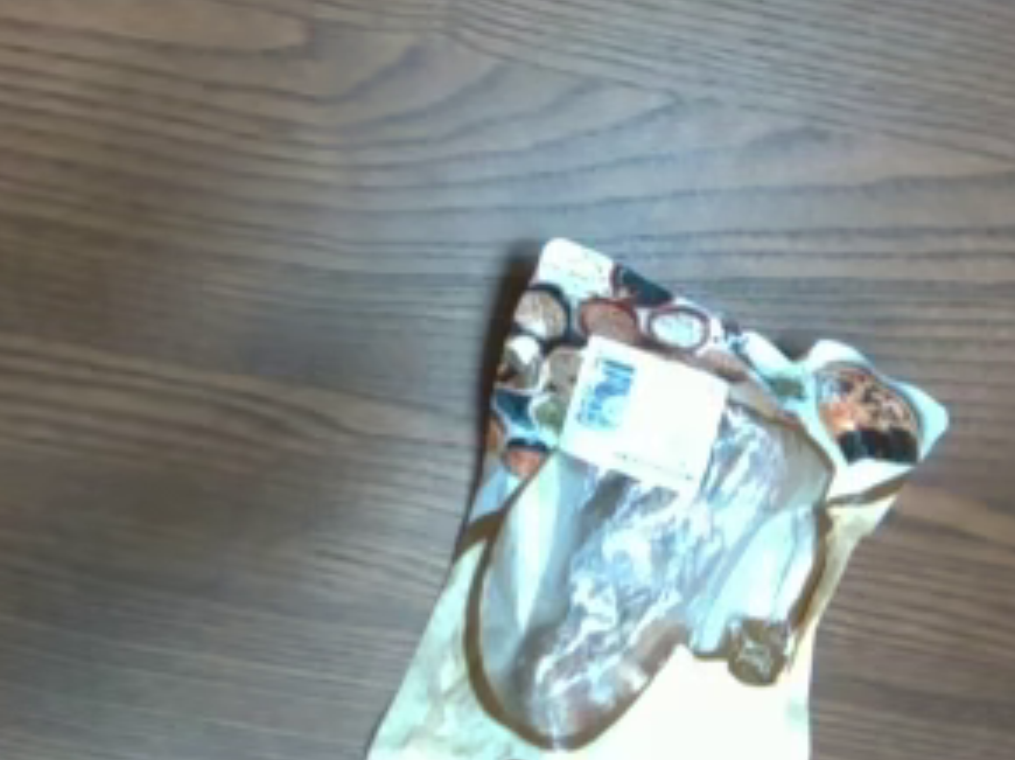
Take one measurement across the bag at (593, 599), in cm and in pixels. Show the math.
Real span: about 13.1 cm
Edges: (460, 555), (808, 671)
Span in pixels = sqrt((808 - 460)^2 + (671 - 555)^2) = 367 px
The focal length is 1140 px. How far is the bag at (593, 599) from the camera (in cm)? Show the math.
Distance = focal length * real span / span in pixels = 1140 * 13.1 / 367 = 40.7 cm
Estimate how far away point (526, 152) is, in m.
0.393
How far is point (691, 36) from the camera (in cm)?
39.6
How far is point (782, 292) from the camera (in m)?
0.403
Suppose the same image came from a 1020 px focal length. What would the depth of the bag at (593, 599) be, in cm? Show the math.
Distance = focal length * real span / span in pixels = 1020 * 13.1 / 367 = 36.4 cm
